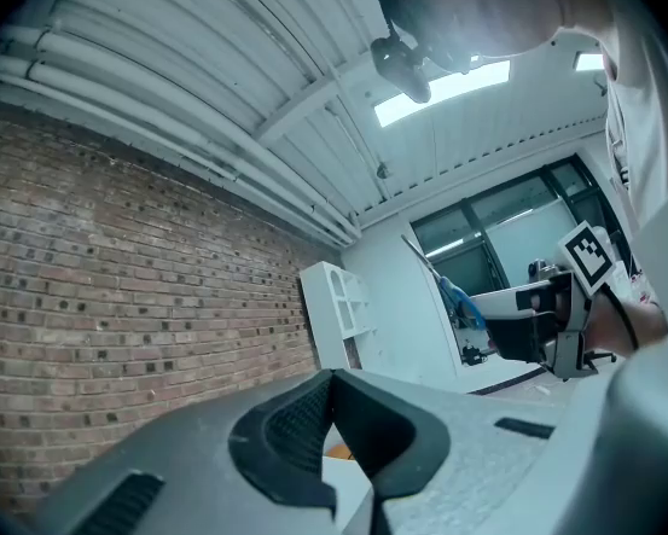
(1) distance camera the spot at (x=207, y=269)
Use feet.
Solution: 3.1
(2) What's the distance between the spot at (x=429, y=133) and the spot at (x=207, y=269) (feet)?
Solution: 8.2
(3) Depth to the spot at (x=487, y=269), please. Use feet.
Solution: 7.4
